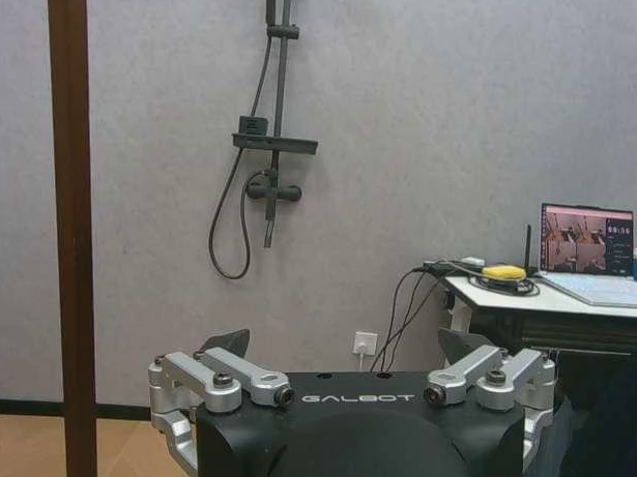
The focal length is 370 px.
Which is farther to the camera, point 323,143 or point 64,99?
point 323,143

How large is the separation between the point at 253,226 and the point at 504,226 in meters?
0.884

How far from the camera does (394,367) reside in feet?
4.408

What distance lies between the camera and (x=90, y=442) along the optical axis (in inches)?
24.72

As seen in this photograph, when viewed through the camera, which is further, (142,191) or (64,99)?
(142,191)

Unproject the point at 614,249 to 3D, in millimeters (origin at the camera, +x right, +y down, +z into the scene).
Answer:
(951, 37, 1174)

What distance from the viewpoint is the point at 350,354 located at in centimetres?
133.8

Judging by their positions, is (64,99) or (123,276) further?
(123,276)

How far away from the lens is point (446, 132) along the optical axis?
4.048 ft

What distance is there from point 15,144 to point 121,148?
0.343 m

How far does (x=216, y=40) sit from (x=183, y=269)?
2.485 feet

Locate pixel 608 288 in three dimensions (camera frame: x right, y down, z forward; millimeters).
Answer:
(834, 143, 1052)

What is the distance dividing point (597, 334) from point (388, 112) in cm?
86.0

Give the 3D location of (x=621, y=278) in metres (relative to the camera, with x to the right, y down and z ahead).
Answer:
(0.969, 0.129, 1.169)

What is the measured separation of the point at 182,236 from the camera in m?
1.232

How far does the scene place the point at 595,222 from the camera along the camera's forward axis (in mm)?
1170

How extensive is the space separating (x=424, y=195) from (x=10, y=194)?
138.4 centimetres

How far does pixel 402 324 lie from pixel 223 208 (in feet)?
2.500

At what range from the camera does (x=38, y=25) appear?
1106mm

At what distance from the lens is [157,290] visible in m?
1.258

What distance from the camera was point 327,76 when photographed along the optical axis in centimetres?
118.5
